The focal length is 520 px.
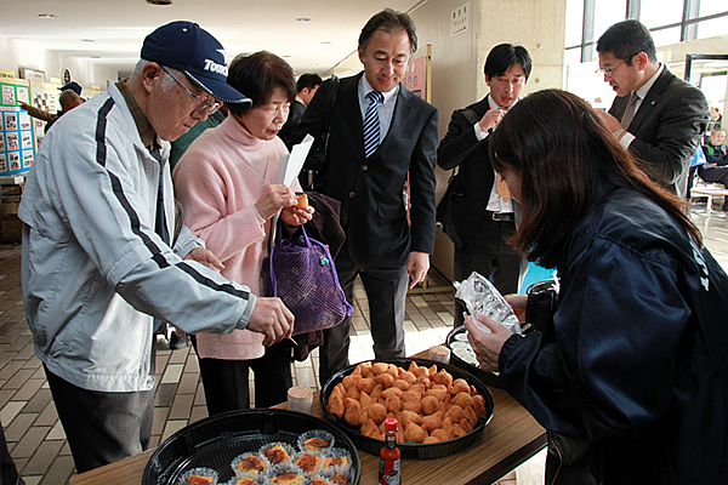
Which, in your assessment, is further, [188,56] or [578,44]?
[578,44]

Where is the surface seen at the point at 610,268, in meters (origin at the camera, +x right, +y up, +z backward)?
(0.45, -0.05, -0.96)

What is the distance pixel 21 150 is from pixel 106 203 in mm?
8660

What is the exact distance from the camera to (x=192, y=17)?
7578 mm

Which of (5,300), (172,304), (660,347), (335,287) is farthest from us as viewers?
(5,300)

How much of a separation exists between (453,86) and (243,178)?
134 inches

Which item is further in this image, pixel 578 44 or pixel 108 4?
pixel 578 44

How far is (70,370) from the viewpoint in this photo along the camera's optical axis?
1279mm

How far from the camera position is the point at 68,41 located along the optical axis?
10156mm

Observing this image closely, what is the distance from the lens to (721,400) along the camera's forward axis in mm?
958

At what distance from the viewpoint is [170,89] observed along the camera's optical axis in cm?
128

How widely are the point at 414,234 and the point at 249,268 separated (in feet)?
2.84

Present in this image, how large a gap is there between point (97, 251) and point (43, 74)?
11.8 metres

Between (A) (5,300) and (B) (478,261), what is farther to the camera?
(A) (5,300)

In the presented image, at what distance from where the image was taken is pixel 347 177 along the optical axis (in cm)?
233

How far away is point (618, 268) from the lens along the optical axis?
947 millimetres

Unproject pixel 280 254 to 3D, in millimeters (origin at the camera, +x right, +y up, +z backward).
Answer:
(-285, -40, -1796)

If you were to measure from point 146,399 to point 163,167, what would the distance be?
65cm

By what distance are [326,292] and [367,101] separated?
3.19 feet

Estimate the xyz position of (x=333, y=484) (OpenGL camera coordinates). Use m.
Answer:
(-0.07, -0.56, -1.20)

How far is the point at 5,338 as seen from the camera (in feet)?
12.8

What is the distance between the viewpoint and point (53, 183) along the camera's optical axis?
116cm

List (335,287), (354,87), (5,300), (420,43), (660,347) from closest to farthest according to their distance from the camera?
1. (660,347)
2. (335,287)
3. (354,87)
4. (5,300)
5. (420,43)
